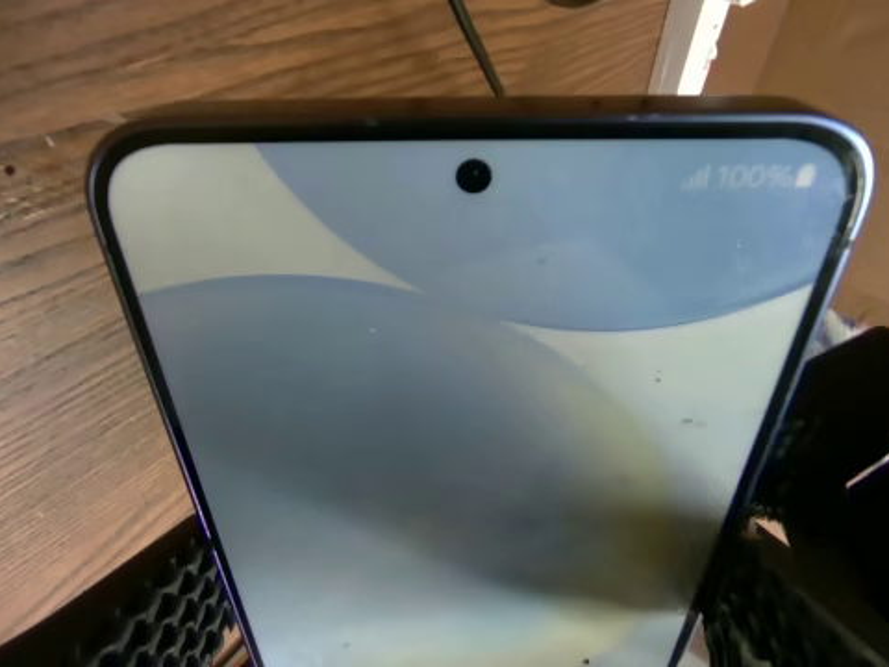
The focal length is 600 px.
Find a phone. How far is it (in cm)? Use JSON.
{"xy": [475, 304], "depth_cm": 6.3}
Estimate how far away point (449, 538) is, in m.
0.081
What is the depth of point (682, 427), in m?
0.070
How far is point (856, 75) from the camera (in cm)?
64.9
